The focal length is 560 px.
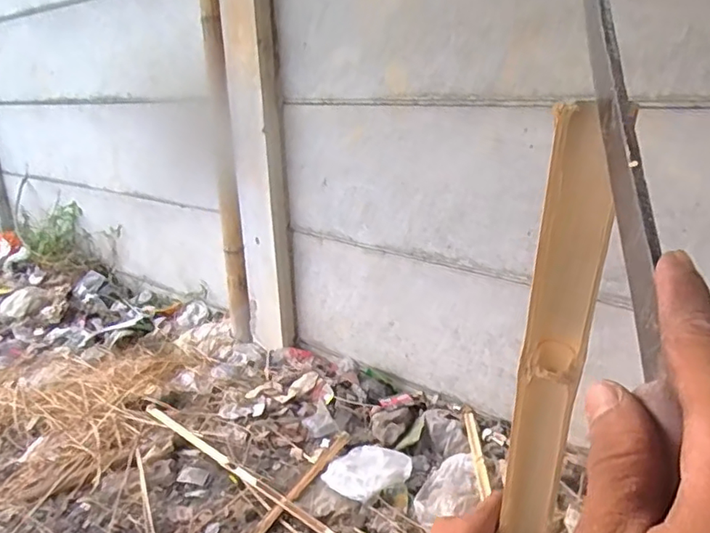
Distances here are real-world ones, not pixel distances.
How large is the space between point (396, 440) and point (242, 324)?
745 mm

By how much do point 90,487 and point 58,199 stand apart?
1.749 m

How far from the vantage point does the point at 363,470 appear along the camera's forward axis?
130.4 centimetres

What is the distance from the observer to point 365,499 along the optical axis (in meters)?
1.243

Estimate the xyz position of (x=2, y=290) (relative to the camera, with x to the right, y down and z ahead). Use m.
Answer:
(-1.404, 0.097, 2.215)

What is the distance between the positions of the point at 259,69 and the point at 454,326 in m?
0.908

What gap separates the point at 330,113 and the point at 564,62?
654mm

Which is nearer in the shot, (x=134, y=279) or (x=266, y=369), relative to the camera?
(x=266, y=369)

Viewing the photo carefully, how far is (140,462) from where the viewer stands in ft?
4.411

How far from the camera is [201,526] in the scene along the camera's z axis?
1.199 meters

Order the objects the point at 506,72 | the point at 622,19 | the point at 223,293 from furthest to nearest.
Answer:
1. the point at 223,293
2. the point at 506,72
3. the point at 622,19

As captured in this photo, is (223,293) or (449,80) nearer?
(449,80)

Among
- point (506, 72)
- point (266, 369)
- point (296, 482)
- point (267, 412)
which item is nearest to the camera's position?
point (506, 72)

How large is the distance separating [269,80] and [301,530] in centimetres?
118.5

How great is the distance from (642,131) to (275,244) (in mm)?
1103

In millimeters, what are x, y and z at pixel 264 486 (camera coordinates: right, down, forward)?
(-210, 512, 1293)

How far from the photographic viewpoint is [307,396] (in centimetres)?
164.3

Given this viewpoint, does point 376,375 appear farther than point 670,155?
Yes

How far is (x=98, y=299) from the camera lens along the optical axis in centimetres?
224.4

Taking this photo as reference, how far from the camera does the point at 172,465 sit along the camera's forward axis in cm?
136.3

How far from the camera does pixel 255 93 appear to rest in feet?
5.327

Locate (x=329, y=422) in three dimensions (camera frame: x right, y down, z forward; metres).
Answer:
(-0.071, 0.429, 1.531)

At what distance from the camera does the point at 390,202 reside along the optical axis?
149.0 centimetres
